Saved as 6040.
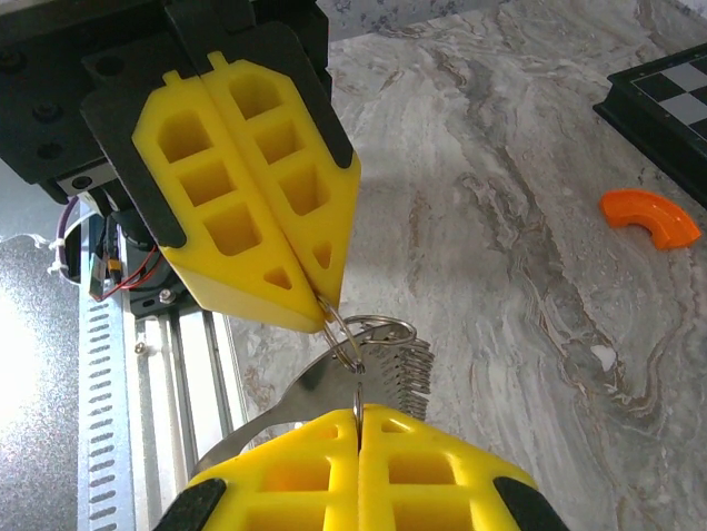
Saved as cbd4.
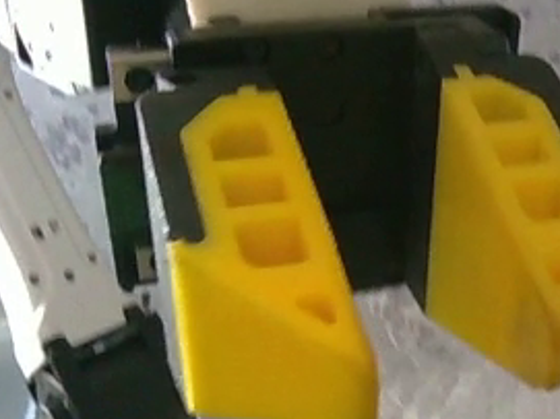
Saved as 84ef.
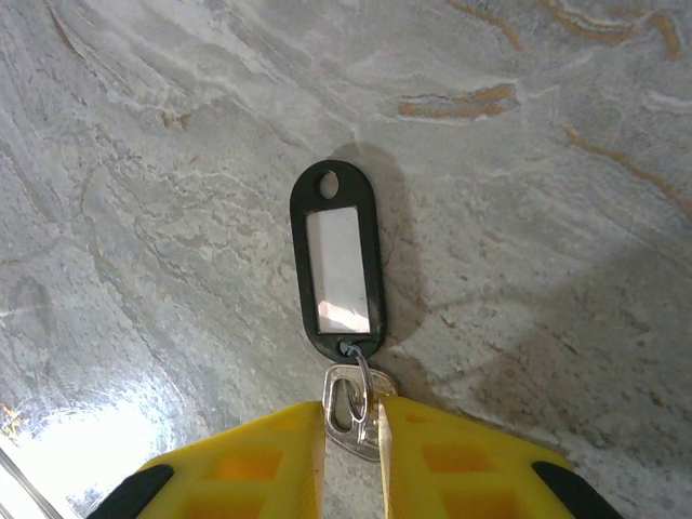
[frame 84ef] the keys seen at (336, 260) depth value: 4 inches
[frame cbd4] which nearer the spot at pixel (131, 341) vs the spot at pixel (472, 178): The spot at pixel (472, 178)
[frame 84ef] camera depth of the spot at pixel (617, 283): 3 inches
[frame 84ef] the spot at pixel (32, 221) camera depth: 6 inches
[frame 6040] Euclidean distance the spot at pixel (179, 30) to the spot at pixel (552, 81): 22 inches
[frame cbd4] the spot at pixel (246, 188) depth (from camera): 6 inches
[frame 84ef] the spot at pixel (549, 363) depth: 3 inches
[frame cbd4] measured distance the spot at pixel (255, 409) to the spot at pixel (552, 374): 2 inches
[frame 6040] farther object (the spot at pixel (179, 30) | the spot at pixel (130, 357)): The spot at pixel (130, 357)
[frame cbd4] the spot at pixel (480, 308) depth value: 6 inches
